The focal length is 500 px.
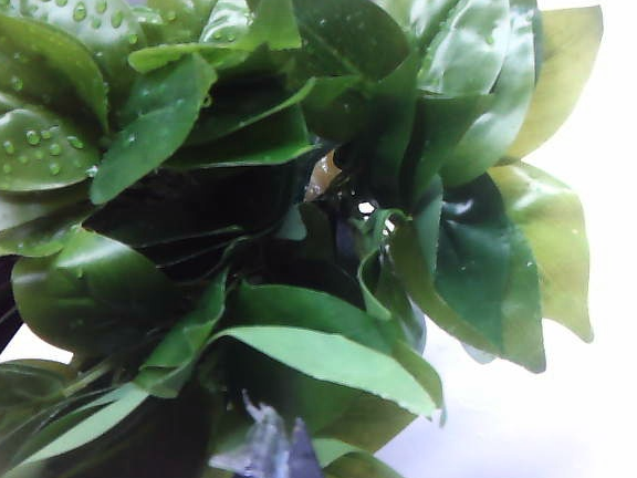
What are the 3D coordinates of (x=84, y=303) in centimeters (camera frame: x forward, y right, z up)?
(15.2, -6.9, -1.9)

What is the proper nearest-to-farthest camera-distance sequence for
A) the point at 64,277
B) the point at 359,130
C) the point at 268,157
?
the point at 268,157 < the point at 64,277 < the point at 359,130

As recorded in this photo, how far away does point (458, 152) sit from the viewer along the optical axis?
0.159 meters

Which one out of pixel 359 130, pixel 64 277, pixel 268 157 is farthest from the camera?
pixel 359 130

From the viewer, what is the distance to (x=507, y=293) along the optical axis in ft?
0.532

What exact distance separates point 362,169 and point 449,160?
29mm

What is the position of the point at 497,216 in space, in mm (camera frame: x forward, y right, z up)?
(166, 60, 8)

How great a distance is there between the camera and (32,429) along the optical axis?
0.465 ft

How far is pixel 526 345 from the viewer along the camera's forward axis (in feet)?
0.537

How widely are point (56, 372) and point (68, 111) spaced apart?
0.270ft

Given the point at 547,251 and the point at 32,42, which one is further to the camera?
the point at 547,251

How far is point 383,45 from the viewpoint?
16.1 centimetres

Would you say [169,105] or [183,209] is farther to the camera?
[183,209]

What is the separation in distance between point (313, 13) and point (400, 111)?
40mm

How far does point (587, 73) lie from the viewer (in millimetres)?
168

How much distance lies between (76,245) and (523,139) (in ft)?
0.487

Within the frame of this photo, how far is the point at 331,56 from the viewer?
0.162 m

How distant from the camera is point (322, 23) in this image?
158 mm

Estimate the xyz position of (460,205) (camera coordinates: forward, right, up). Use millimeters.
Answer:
(168, 48, 11)

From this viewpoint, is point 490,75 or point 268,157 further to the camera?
point 490,75

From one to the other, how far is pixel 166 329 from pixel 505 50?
0.138 m

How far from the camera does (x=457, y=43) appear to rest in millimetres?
161

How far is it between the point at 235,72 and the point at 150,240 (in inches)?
2.16
